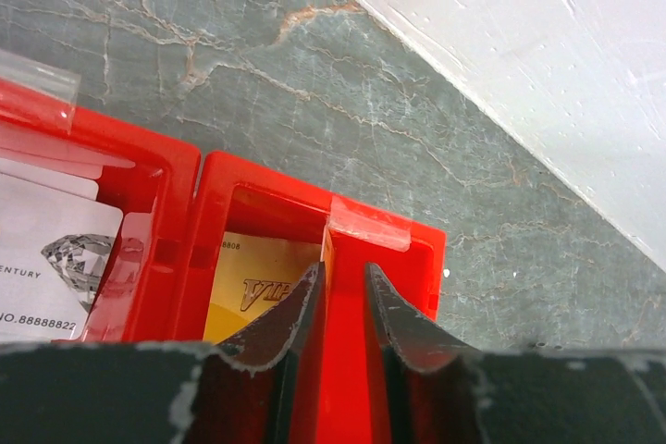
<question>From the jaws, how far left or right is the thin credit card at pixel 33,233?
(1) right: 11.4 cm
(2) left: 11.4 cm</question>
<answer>2</answer>
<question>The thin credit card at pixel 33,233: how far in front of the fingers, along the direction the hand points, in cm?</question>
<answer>1.0 cm</answer>
